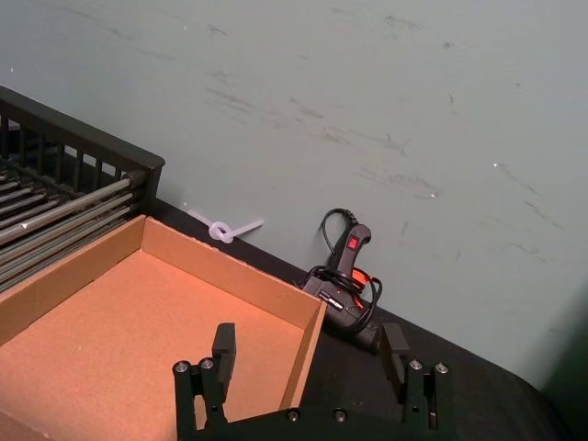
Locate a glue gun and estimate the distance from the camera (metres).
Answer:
(350,285), 0.364 metres

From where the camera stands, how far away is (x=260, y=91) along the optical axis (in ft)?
1.277

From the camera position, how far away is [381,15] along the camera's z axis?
32.9cm

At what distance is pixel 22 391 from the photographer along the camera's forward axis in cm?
22.2

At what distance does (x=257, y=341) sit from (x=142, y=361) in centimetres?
9.8

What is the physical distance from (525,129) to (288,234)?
0.870 feet

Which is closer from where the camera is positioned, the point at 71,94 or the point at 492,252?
the point at 492,252

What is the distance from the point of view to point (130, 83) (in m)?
0.435

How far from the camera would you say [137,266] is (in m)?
0.352

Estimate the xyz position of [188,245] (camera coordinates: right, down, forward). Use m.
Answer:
(-0.107, 0.020, 0.359)

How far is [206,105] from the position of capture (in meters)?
0.415

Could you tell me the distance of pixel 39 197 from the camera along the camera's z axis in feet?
1.213

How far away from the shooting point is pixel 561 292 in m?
0.367

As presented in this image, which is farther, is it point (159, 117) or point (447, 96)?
point (159, 117)

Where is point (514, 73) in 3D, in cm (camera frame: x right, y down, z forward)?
(19.1, -13.3, 31.3)

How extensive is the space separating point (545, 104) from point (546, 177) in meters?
0.067

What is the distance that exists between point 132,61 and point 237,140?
0.158 m
